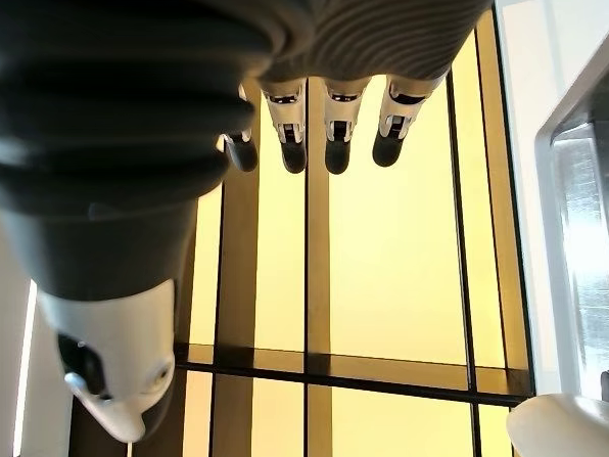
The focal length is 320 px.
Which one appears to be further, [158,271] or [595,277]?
[595,277]

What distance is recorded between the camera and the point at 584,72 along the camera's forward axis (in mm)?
262

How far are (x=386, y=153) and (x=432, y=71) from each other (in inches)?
2.94

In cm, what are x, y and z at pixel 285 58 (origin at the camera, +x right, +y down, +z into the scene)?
(-0.4, -3.6, 7.3)

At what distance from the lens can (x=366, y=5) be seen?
66 millimetres

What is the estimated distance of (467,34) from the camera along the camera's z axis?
81 mm

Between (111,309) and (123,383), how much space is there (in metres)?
0.020

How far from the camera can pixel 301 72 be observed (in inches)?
3.53

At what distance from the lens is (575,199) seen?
34.0 centimetres

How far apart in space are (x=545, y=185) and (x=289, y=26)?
0.411 m

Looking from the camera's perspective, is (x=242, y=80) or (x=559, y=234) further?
(x=559, y=234)

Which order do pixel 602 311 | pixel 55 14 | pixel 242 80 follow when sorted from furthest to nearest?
pixel 602 311, pixel 242 80, pixel 55 14

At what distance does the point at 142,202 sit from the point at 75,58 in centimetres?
2.0

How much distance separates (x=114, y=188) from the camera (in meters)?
0.049

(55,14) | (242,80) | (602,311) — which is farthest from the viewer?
(602,311)

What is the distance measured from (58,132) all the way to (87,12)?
0.015 metres

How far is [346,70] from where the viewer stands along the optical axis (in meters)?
0.087

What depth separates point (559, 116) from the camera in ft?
1.110

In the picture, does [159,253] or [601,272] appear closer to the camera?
[159,253]

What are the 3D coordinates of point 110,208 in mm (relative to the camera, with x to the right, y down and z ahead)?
(-30, -3, 50)

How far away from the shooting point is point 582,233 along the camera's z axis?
0.327 m

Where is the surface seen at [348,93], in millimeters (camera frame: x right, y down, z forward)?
(15, -45, 112)

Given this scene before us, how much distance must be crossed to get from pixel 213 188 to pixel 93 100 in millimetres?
23
